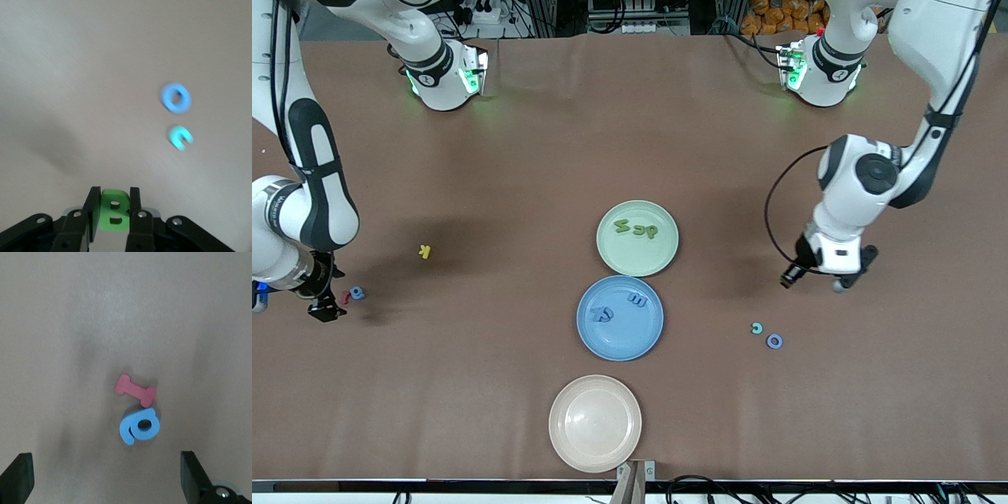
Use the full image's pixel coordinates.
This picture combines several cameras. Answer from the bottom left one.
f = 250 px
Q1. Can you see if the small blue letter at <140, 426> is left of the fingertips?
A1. no

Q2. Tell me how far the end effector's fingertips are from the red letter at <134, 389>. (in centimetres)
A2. 5.9 centimetres

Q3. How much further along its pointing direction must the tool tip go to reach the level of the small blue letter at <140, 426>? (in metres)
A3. 0.047 metres

